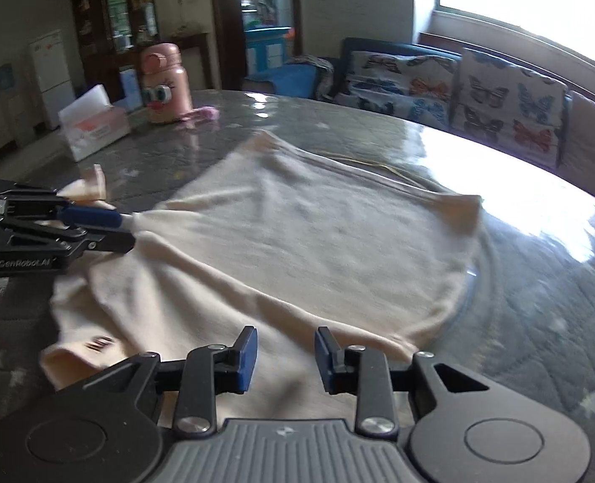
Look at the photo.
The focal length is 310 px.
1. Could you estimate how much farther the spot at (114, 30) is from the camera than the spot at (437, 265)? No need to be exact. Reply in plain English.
Roughly 279 cm farther from the camera.
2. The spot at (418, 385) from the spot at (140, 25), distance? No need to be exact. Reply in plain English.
Estimated: 381 cm.
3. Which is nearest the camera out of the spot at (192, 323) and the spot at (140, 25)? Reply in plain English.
The nearer one is the spot at (192, 323).
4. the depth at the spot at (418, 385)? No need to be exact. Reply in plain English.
It's roughly 7 cm from the lens.
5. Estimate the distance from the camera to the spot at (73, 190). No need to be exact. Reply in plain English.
That's 30 cm.
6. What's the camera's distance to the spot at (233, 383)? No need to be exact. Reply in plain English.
Close to 9 cm.
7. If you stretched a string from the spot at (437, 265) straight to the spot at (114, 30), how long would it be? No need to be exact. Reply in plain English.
I'd say 482 cm.
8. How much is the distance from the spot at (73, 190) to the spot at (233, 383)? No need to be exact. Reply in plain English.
Straight line: 34 cm.
